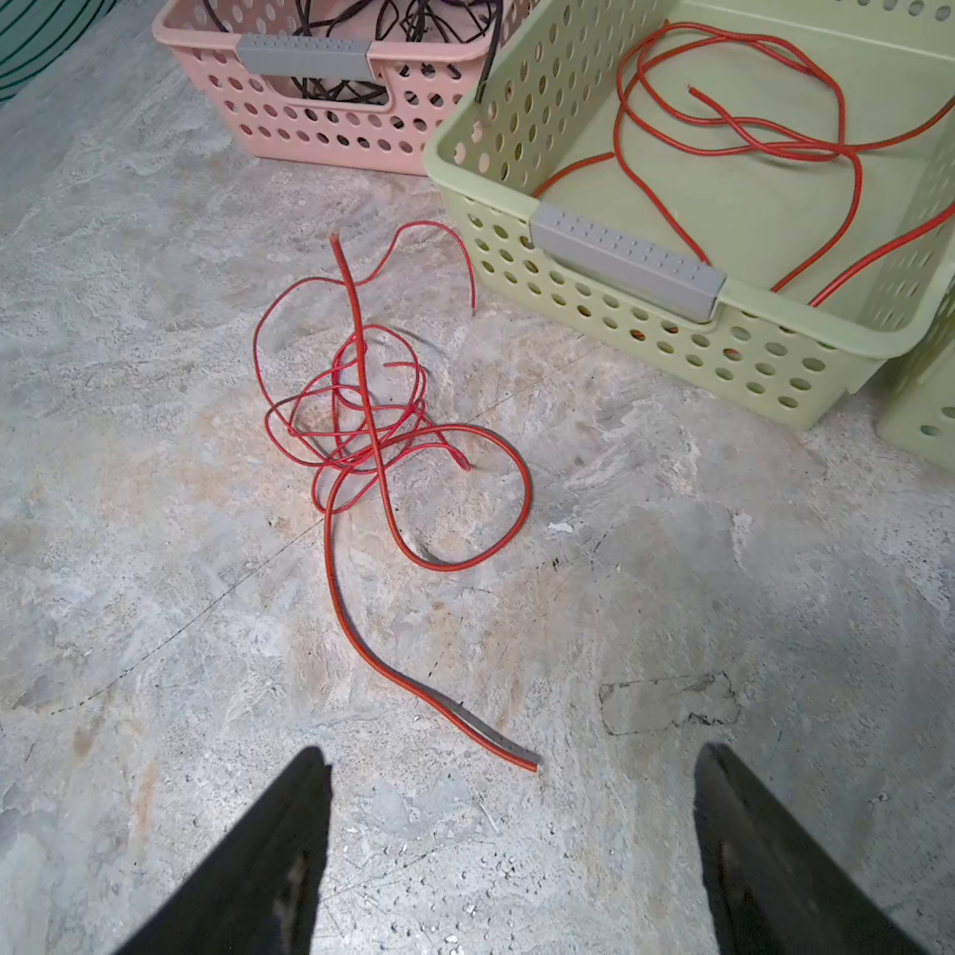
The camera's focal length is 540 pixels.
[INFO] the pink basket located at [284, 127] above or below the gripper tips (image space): above
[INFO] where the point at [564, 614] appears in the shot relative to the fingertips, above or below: above
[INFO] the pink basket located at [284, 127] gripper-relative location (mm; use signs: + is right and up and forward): [-141, 117, 342]
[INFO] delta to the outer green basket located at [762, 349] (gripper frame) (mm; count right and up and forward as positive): [105, 30, 152]
